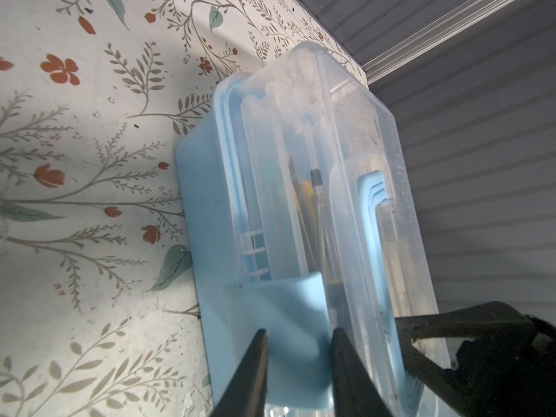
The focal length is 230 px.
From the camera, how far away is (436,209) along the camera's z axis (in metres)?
0.57

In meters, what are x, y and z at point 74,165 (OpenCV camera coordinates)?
(-0.113, -0.022, 0.143)

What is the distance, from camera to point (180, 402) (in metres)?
0.15

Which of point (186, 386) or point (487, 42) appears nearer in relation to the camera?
point (186, 386)

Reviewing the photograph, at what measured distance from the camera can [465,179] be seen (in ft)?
1.74

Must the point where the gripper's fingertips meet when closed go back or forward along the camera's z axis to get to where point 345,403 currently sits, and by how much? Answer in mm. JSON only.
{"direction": "back", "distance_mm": 31}

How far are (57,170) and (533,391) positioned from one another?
27.6 cm

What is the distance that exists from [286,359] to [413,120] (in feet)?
2.26

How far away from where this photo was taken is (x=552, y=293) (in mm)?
435

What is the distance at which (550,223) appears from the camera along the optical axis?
0.43 meters

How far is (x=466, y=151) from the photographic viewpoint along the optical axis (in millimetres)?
526

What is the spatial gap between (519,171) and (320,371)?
64.6 cm

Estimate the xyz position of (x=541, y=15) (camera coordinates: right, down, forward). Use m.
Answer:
(0.537, -0.367, 0.427)

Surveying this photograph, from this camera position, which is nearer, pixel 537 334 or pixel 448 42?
pixel 537 334

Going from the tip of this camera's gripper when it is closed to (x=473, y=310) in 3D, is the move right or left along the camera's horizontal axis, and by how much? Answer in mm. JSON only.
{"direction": "right", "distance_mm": 103}

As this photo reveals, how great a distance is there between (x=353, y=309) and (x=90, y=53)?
8.23 inches

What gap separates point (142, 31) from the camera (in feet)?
0.61

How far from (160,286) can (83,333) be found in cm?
4.0

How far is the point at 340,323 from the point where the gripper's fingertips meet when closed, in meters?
0.02

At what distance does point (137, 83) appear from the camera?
17.7cm

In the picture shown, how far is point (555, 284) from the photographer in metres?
0.43

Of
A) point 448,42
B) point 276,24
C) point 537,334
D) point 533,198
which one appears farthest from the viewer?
point 448,42

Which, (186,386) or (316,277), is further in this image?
(186,386)

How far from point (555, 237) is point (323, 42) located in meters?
0.60

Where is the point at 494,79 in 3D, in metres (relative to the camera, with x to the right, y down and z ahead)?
(0.489, -0.272, 0.483)

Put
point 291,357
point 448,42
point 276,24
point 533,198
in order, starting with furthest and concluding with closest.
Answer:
1. point 448,42
2. point 533,198
3. point 276,24
4. point 291,357

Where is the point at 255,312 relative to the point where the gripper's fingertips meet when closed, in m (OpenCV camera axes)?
(-0.017, -0.010, 0.006)
